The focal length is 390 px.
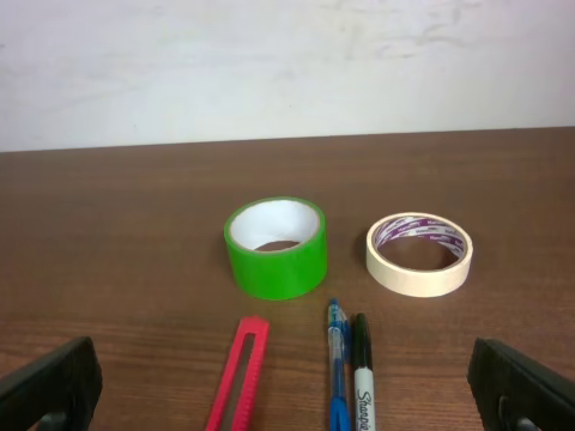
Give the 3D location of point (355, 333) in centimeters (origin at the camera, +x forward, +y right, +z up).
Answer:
(29.4, 5.1, -8.9)

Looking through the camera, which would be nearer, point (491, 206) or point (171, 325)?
point (171, 325)

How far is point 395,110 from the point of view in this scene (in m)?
0.59

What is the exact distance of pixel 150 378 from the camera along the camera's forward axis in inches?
11.19

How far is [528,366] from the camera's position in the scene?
76 millimetres

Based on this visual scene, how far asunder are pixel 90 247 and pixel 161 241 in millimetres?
81

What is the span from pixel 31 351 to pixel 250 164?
1.134 feet

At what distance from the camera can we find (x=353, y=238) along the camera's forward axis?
39.8 centimetres

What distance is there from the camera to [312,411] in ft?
0.83

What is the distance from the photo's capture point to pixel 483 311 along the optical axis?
306mm

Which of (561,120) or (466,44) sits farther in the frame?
(561,120)

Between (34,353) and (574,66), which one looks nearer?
(34,353)

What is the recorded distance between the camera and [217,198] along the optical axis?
492 millimetres

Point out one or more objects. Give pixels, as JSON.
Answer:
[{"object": "green roll", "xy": [276, 249]}]

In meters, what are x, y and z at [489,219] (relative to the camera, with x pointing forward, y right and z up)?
(0.404, 0.211, -0.004)

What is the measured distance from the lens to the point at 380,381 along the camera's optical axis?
26.6cm

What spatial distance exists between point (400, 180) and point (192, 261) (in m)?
0.27

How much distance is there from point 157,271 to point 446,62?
47.0 cm
